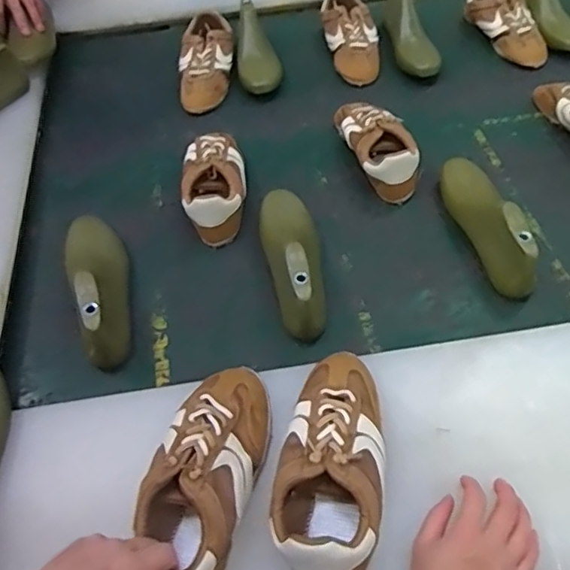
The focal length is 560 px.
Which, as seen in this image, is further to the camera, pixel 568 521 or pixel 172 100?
pixel 172 100

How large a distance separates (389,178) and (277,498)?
485 mm

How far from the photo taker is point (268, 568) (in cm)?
50.5

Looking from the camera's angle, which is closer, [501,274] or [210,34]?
[501,274]

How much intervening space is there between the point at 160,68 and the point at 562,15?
0.742 m

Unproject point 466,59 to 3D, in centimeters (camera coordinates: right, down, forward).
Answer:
(34.4, -42.8, 106.1)

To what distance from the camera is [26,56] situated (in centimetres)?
98.6

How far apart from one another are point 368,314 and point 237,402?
232mm

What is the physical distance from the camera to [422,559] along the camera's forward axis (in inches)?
18.53

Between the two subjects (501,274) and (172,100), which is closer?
(501,274)

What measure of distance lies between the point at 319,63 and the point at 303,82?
6.1 cm

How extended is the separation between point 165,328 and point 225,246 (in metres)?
0.153

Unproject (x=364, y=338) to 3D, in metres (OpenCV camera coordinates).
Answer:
(0.098, 0.066, 0.692)

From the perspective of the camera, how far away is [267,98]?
3.285 feet

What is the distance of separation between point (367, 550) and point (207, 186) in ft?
1.745

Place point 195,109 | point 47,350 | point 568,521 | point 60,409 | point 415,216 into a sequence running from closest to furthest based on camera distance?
point 568,521 → point 60,409 → point 47,350 → point 415,216 → point 195,109

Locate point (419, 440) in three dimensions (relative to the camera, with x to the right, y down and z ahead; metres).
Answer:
(0.135, 0.156, 0.561)

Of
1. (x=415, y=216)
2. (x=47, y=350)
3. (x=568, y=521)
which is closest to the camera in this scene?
(x=568, y=521)

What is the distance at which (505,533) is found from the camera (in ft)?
1.569

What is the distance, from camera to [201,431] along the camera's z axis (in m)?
0.524

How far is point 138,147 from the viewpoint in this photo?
2.998ft

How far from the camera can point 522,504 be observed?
1.651ft

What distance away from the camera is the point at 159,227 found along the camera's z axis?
0.832m
